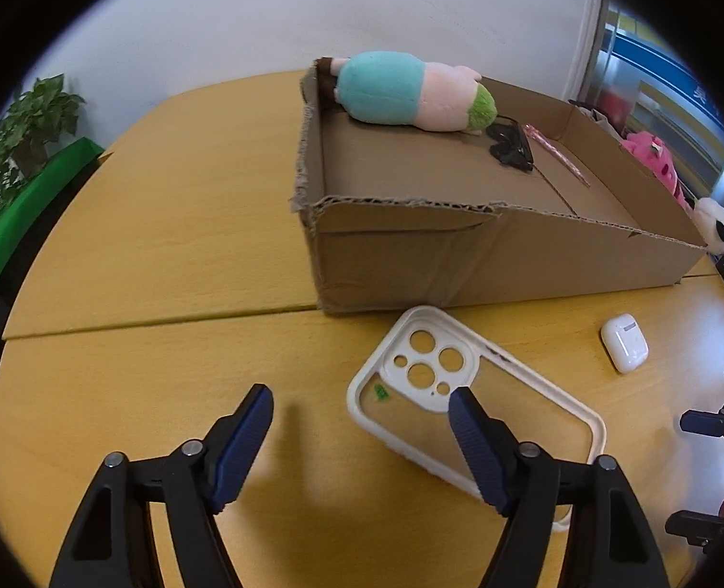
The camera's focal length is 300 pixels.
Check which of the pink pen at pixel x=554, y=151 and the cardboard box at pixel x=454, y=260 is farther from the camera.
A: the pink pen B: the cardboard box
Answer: A
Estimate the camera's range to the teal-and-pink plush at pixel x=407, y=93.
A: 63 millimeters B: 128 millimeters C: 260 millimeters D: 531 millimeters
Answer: C
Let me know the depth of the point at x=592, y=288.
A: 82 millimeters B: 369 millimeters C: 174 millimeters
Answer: C
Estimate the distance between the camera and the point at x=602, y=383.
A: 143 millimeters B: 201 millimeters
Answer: A
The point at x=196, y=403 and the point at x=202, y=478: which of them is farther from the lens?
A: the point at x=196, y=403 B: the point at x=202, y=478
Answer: A
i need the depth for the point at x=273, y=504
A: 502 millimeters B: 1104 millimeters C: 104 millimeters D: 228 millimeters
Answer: C
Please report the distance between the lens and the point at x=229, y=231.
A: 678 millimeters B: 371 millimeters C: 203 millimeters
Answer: C
